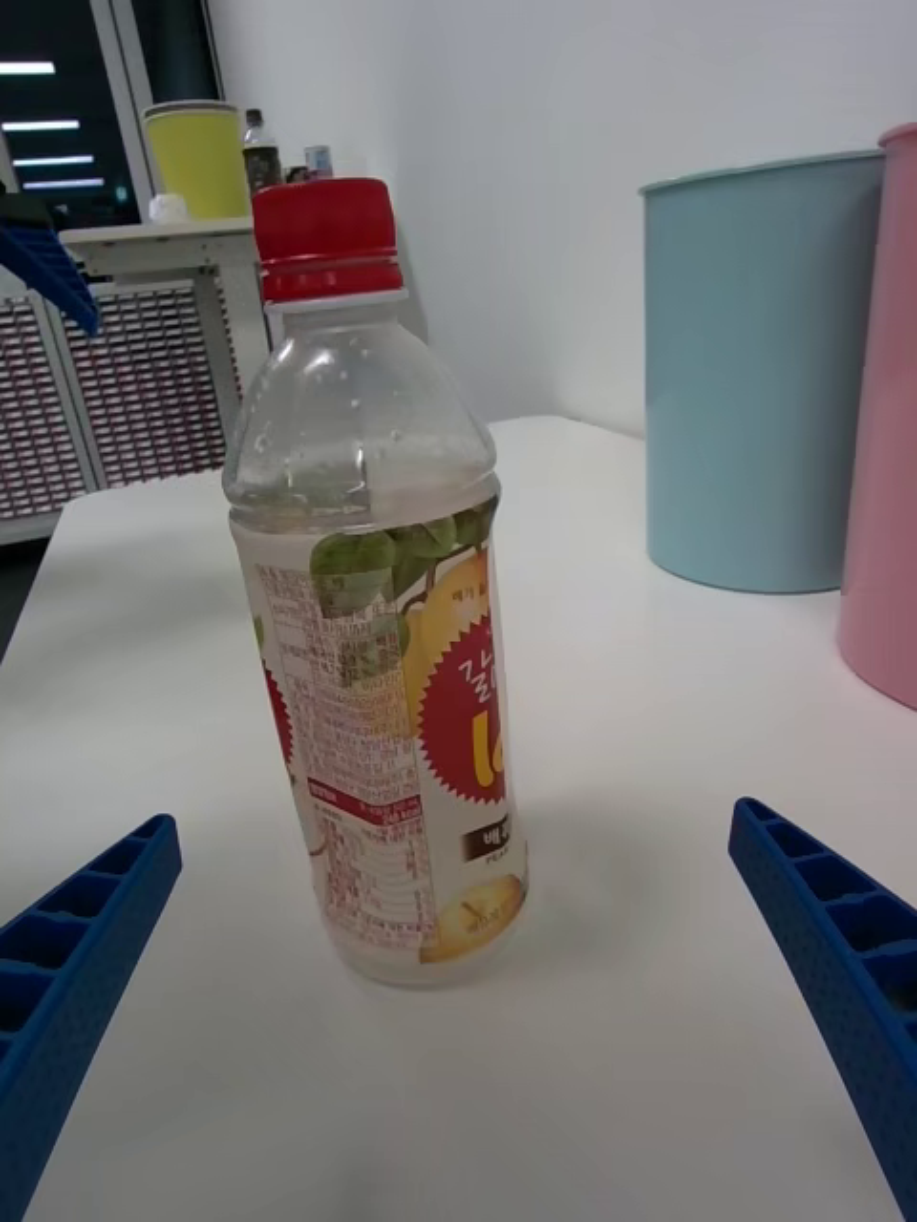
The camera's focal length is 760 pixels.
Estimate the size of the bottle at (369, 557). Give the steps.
Physical span: about 20.3 cm
Edge pixels: (325, 179), (419, 981)
Apparent span = sqrt((419 - 325)^2 + (981 - 179)^2) = 807 px
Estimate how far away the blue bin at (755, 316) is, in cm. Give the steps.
Physical span: about 21.5 cm
Edge pixels: (763, 167), (763, 590)
Apparent span = 590 - 167 = 423 px
Depth = focal length * physical span / apparent span = 760 * 21.5 / 423 = 38.6 cm
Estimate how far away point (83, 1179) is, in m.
0.176
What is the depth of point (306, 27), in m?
1.584
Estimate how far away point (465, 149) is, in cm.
104.8
